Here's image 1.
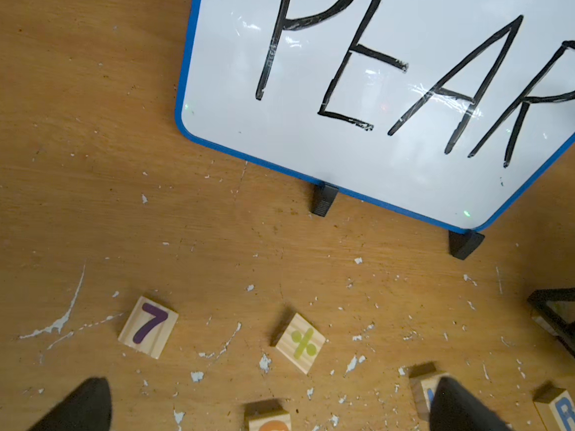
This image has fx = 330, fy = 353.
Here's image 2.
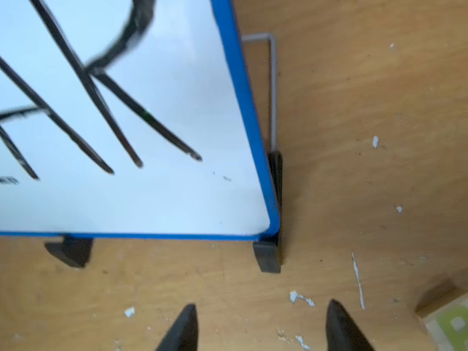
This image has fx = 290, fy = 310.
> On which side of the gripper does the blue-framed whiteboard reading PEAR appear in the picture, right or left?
Left.
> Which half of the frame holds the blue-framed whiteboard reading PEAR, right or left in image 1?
Right.
